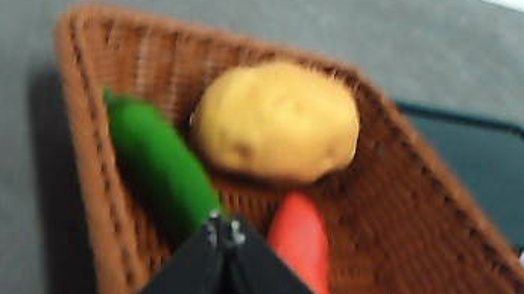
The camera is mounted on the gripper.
### What's the range from the camera to the yellow-brown potato at 277,121? No need to be exact.
About 33 centimeters

### My fingers vs the brown wicker basket at 424,273: how far apart, left to right? No need to be exact.
9 centimeters to the right

### Is moving up or moving down in the wrist cam view what aims the gripper at the brown wicker basket at 424,273?
Down

### In this picture, how far from the camera is the brown wicker basket at 424,273? No need to be exact.
About 32 centimeters

